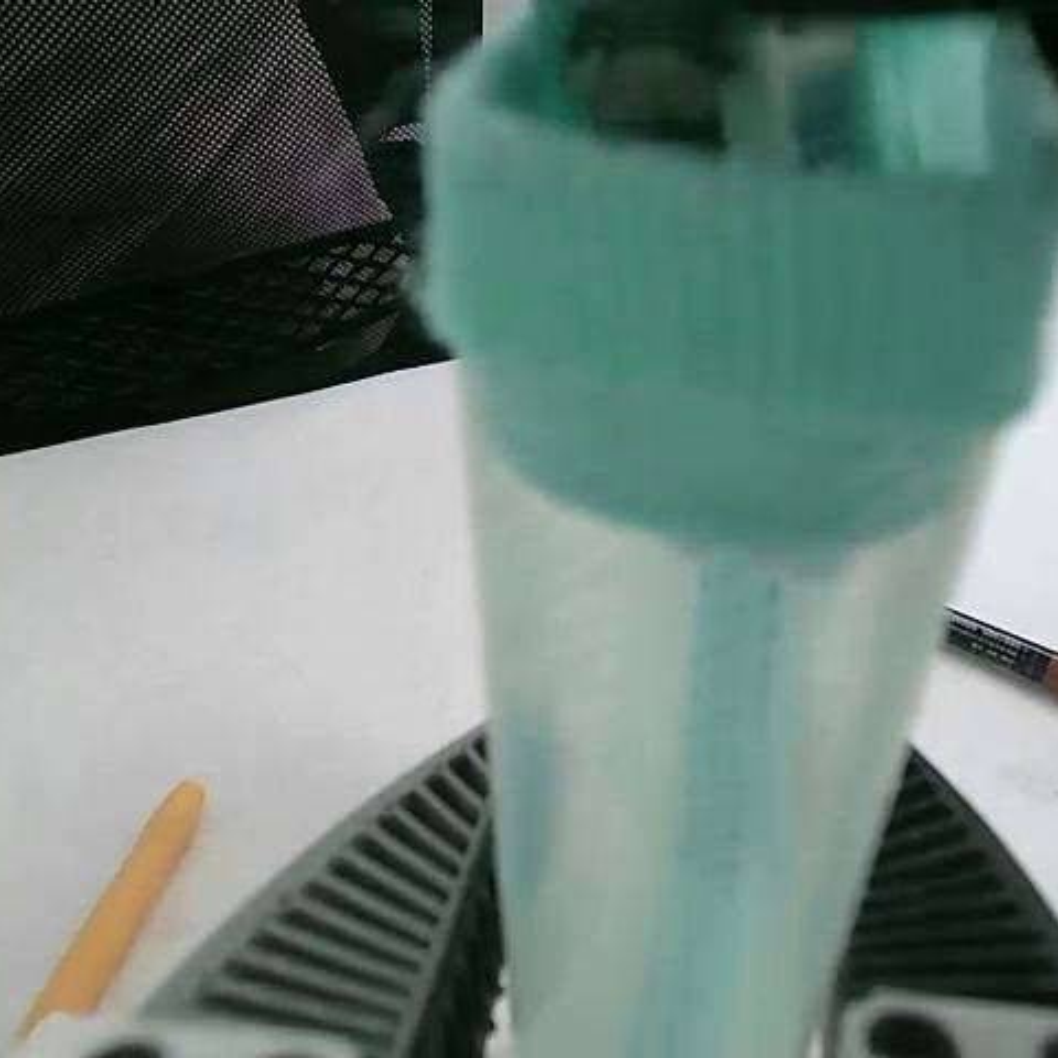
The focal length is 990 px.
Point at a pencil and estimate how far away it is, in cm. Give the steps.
Pixel: (91, 959)
Edge pixels: (60, 1010), (199, 788)
Apparent size = √((199 − 60)² + (1010 − 788)²) = 262 px
Real size ≈ 6.2 cm
Distance from the camera = focal length × real size / apparent size = 990 × 6.2 / 262 = 23.4 cm
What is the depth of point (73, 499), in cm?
39.9
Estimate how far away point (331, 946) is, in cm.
8.5
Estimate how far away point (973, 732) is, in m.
0.31
